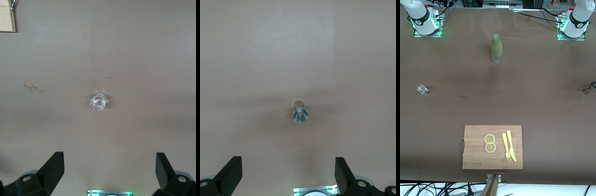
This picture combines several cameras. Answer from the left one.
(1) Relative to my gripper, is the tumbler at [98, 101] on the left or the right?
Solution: left
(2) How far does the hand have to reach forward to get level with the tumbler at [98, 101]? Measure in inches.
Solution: 16.2 in
